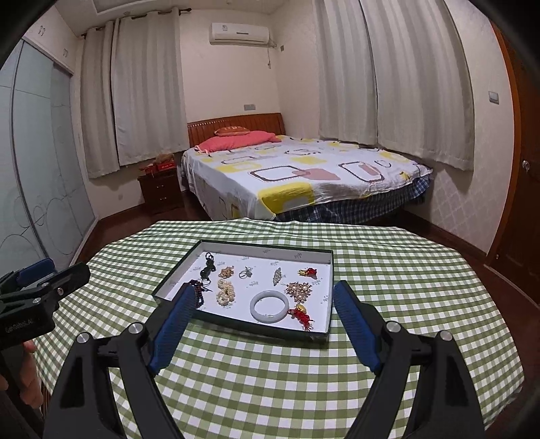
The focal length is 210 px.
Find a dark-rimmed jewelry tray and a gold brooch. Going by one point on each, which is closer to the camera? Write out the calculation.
Dark-rimmed jewelry tray: pixel (323, 337), depth ≈ 26.5 cm
Gold brooch: pixel (299, 290), depth ≈ 37.7 cm
Comparison: 26.5 < 37.7
Answer: dark-rimmed jewelry tray
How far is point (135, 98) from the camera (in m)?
1.684
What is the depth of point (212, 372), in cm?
24.7
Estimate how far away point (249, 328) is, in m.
0.301
